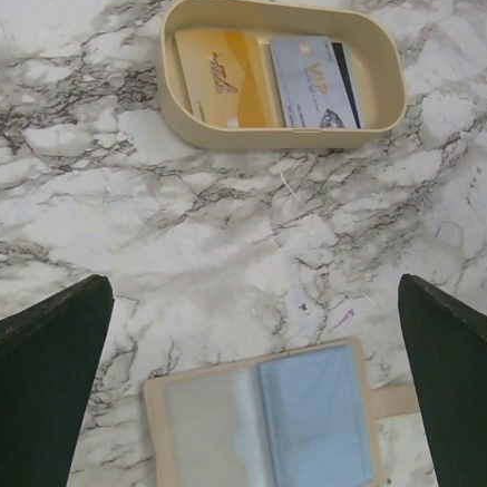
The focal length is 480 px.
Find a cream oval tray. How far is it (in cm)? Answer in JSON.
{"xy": [204, 10], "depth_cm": 34.3}
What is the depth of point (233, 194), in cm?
35.3
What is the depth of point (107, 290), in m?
0.145
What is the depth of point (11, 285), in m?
0.286
